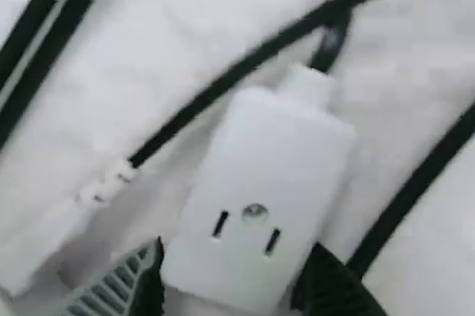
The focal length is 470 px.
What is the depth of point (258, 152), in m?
0.10
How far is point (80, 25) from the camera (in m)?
0.11
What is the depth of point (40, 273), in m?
0.12
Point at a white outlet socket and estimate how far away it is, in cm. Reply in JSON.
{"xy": [264, 188], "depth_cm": 9.8}
